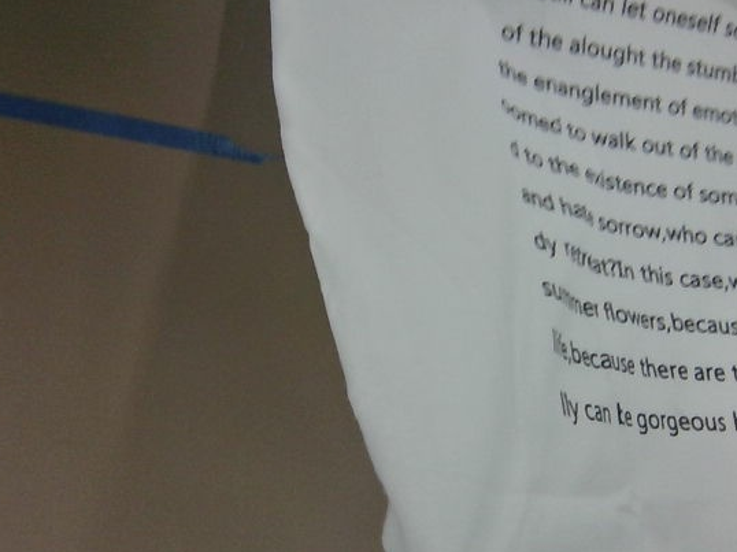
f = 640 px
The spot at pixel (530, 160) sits 23.2 cm from the camera.
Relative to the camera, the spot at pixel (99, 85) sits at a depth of 27.7 cm.
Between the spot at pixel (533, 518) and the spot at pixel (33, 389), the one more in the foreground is the spot at pixel (533, 518).
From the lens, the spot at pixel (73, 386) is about 27.0 cm away.
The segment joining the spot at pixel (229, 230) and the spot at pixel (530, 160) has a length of 13.0 cm.
